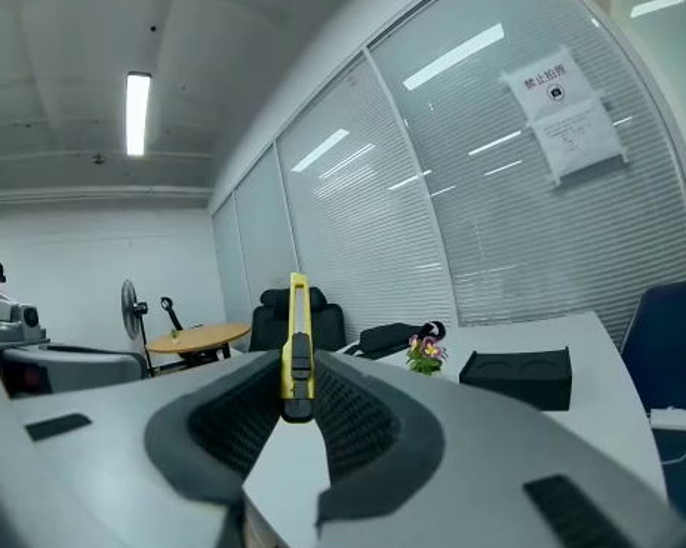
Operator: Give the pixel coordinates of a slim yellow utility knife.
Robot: 297,350
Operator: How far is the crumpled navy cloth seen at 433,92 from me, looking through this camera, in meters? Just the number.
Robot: no crumpled navy cloth in view
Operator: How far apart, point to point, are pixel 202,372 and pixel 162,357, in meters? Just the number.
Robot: 3.72
